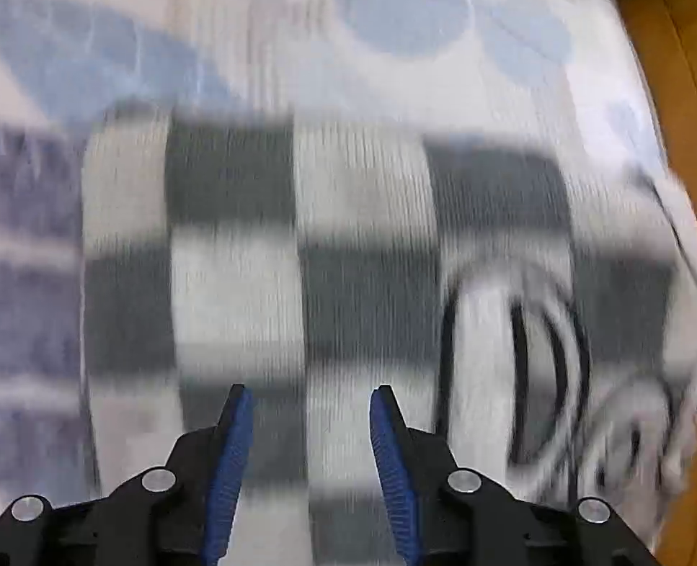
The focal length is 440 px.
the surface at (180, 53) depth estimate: 9 in.
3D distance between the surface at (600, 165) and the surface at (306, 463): 13 in.
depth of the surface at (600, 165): 13 in.
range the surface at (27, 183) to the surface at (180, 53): 5 in.
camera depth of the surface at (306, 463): 7 in.
